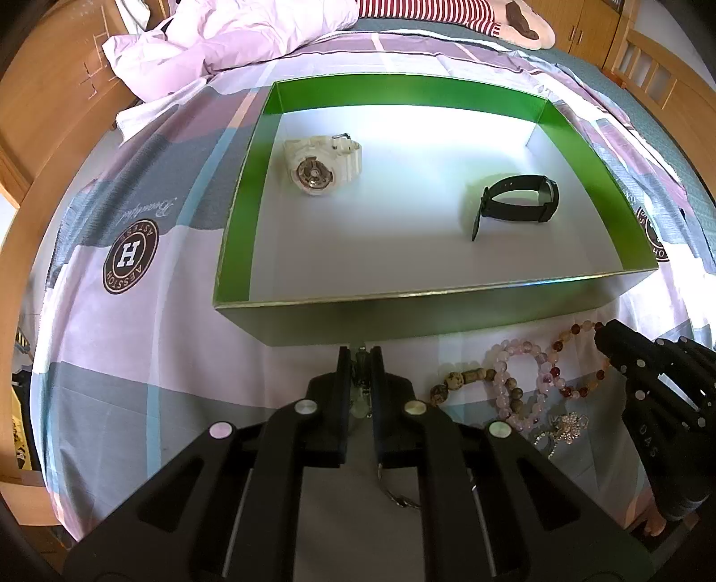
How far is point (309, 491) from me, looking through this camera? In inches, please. about 4.9 inches
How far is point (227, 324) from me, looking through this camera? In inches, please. about 6.6 inches
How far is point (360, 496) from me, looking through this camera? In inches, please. about 4.9 inches
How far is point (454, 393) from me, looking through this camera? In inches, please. about 5.9 inches
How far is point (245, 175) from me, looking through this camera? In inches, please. about 5.2 inches
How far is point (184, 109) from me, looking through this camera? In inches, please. about 10.5 inches
